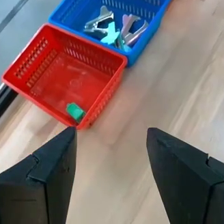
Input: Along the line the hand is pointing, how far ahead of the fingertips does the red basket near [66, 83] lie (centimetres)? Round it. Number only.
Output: 25
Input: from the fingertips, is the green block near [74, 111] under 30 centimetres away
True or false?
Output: true
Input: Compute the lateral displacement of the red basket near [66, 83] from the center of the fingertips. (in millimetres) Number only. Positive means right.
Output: -55
